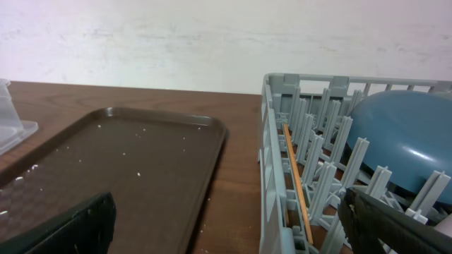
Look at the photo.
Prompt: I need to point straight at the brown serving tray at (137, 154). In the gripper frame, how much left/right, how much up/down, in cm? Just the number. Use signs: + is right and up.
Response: [-14.9, -13.3]

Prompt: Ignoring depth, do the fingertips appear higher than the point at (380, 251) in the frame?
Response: yes

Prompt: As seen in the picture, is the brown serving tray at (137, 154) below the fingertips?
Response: no

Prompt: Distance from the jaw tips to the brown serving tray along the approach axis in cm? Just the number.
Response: 26.0

